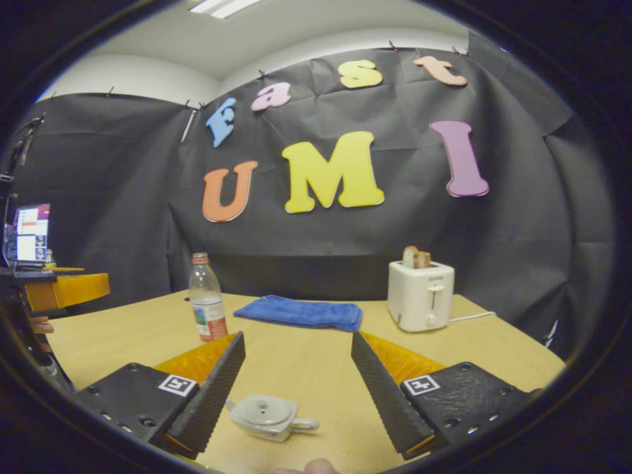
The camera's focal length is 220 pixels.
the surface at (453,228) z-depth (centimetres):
53.9
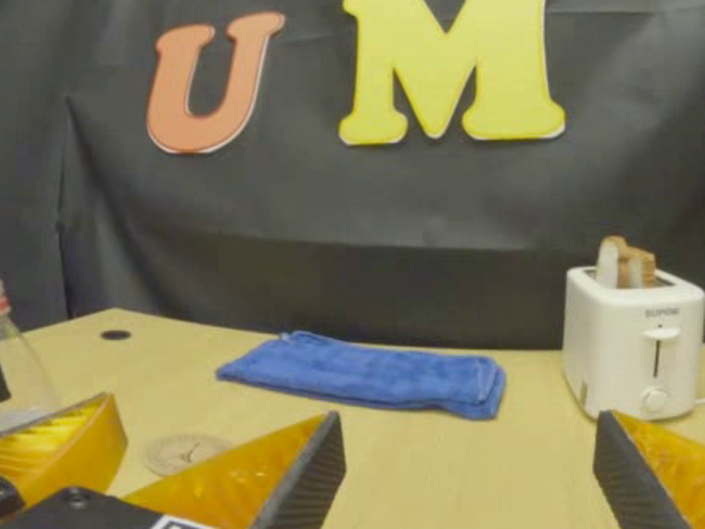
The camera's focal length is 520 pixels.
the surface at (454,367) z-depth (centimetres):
62.6
